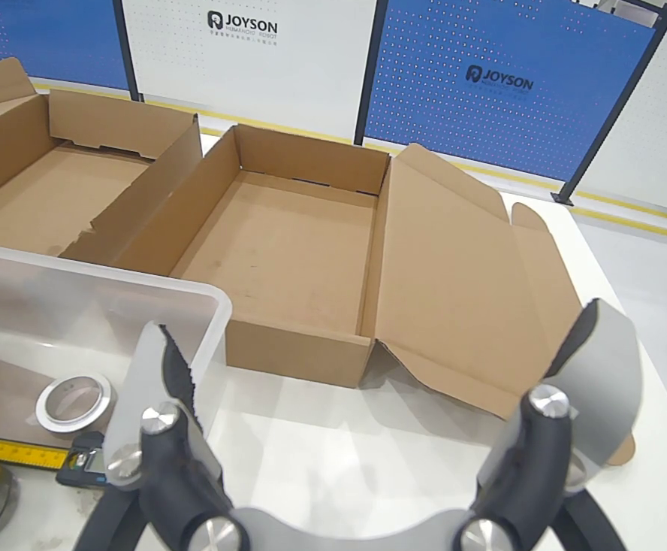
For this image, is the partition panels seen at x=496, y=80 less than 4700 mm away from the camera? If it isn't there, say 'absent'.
yes

